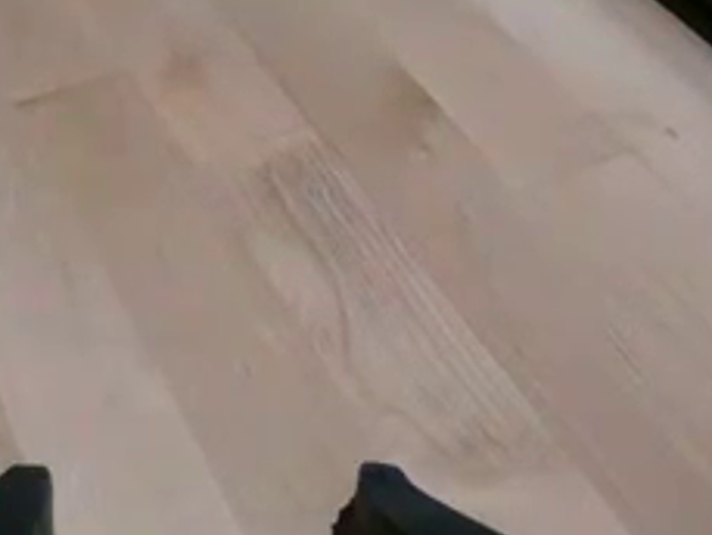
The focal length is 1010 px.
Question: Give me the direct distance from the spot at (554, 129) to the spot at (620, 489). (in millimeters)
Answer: roughly 142 mm

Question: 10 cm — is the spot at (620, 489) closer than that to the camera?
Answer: nope

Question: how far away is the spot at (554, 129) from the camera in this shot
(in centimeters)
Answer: roughly 38.7 cm

